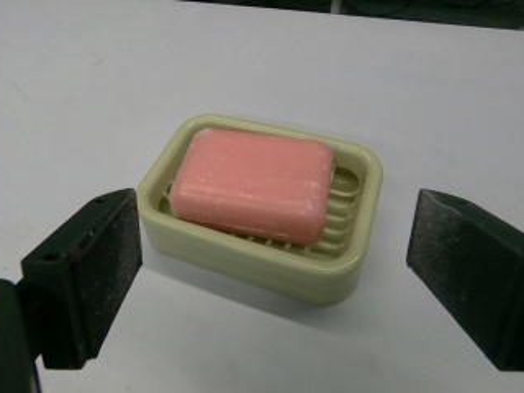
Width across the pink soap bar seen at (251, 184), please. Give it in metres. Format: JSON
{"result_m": 0.074}
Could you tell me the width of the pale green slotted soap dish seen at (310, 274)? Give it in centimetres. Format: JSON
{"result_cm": 12.0}
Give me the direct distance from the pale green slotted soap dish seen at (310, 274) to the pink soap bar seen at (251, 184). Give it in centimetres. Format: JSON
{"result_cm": 5.0}
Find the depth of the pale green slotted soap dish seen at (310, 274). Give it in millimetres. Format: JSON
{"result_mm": 159}
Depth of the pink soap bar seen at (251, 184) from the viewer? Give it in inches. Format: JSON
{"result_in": 6.7}
